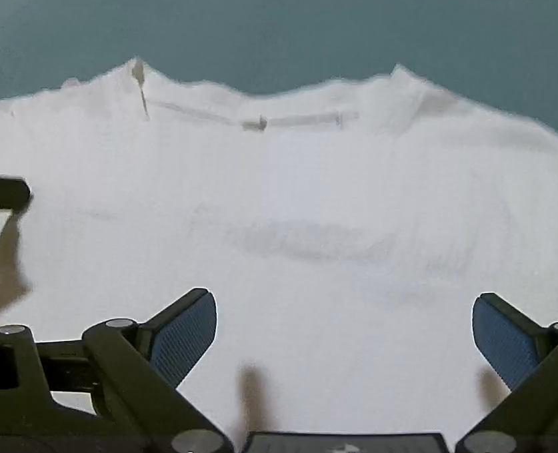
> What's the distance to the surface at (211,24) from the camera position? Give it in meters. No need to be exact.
0.32
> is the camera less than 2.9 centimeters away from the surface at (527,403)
Nope
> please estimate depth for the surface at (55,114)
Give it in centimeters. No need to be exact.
29
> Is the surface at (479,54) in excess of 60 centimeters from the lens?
Nope
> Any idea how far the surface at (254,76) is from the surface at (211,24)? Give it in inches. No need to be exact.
3
